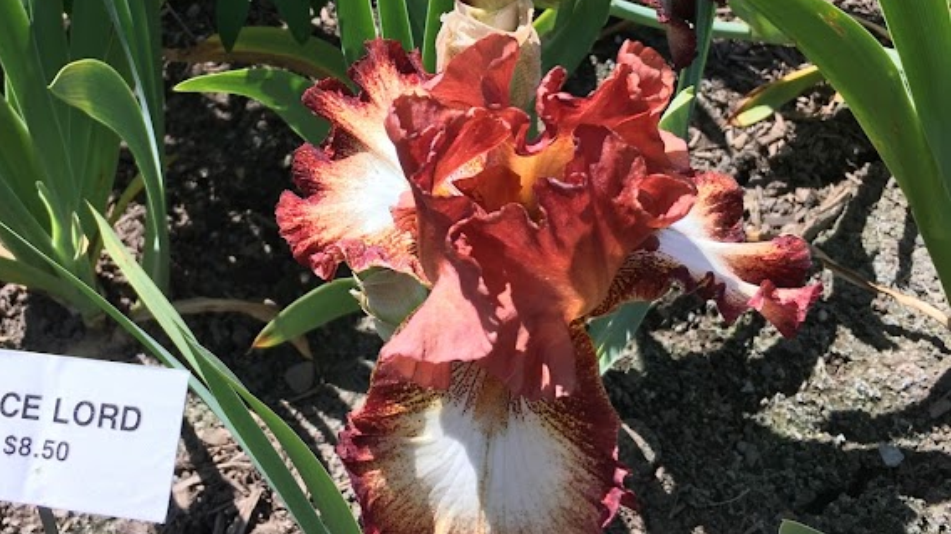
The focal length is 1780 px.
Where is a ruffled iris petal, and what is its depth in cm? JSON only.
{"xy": [489, 489], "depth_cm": 46.4}
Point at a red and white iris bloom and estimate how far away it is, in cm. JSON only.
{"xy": [509, 305], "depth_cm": 45.5}
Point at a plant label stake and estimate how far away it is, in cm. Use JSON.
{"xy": [49, 446], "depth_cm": 52.5}
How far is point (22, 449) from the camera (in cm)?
52.7
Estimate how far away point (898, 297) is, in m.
0.768
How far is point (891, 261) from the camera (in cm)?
78.9
